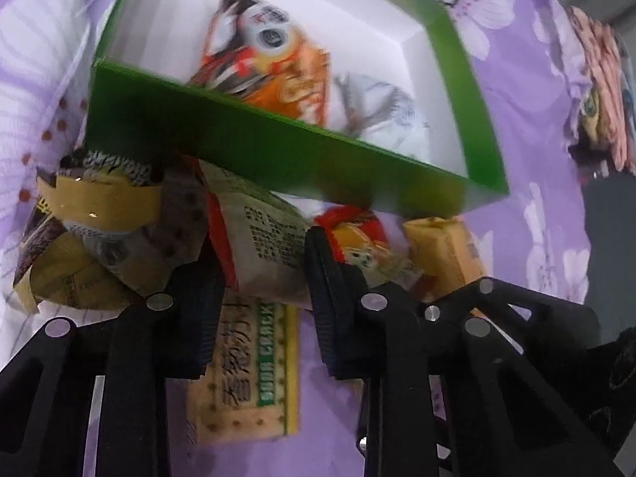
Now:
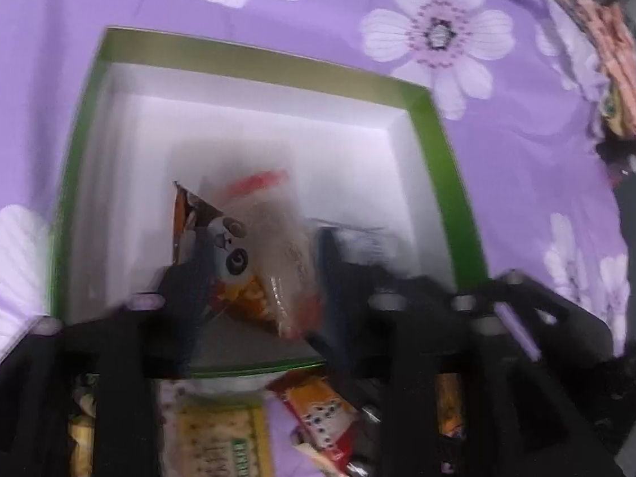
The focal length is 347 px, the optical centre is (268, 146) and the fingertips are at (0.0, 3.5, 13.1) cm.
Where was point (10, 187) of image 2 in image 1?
out of view
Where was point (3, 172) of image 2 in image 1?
out of view
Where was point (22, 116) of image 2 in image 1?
out of view
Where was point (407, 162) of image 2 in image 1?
[421, 78]
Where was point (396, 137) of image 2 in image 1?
[410, 53]
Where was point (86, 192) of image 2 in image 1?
out of view
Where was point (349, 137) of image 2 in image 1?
[371, 37]
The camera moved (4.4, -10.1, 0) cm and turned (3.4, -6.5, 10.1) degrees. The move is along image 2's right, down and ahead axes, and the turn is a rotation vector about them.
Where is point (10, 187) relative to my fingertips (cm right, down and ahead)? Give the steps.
Match in image 1: out of view, so can't triangulate
Depth by eye ≈ 18.1 cm
Right of the camera ≈ -17.0 cm
Down from the camera ≈ 2.7 cm
Offset = (right, down, depth) - fingertips = (-17.0, 2.7, 18.1) - (0.0, 3.5, 13.1) = (-17.0, -0.8, 5.0) cm
Between the fingers? no
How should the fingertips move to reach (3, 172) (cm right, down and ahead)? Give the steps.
Match in image 1: out of view, so can't triangulate
Depth by eye ≈ 18.4 cm
Right of the camera ≈ -17.9 cm
Down from the camera ≈ 1.8 cm
Offset = (right, down, depth) - fingertips = (-17.9, 1.8, 18.4) - (0.0, 3.5, 13.1) = (-17.9, -1.7, 5.3) cm
Between the fingers? no
